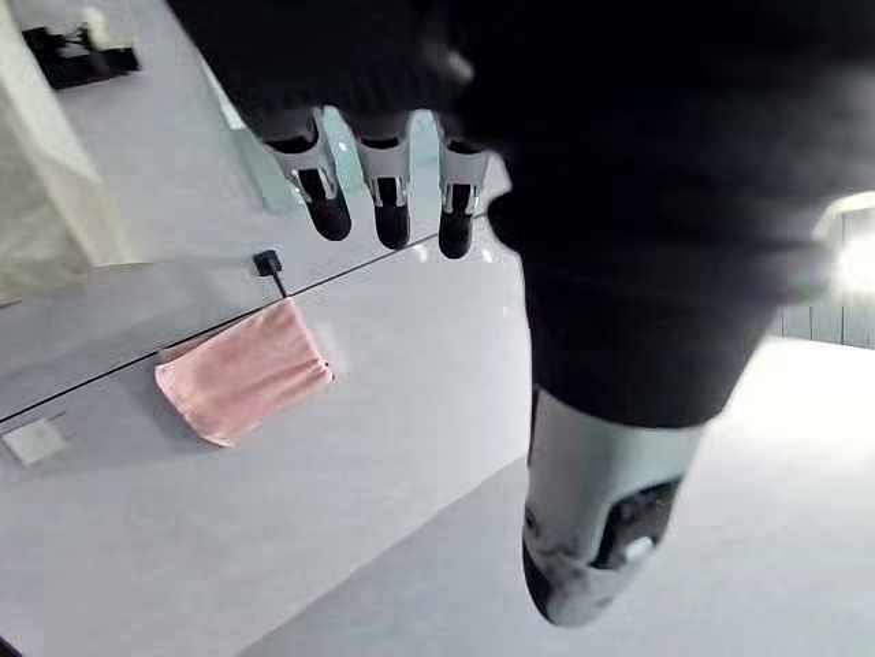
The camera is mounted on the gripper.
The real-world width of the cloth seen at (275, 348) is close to 0.177m.
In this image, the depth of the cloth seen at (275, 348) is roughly 0.770m.
